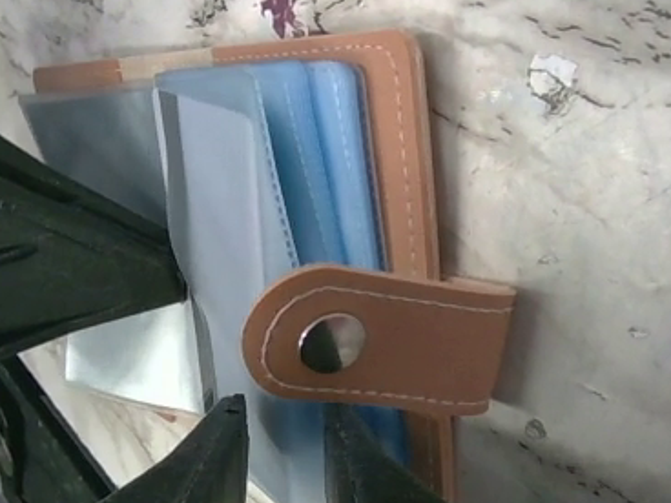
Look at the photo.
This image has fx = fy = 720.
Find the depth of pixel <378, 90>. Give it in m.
roughly 0.119 m
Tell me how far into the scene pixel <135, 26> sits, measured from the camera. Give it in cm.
roughly 18.6 cm
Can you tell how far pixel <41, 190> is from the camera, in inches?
roughly 6.7 in
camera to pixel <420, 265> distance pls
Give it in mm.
roughly 121 mm
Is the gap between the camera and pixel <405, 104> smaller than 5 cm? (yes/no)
no
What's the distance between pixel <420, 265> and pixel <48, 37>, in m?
roughly 0.164 m
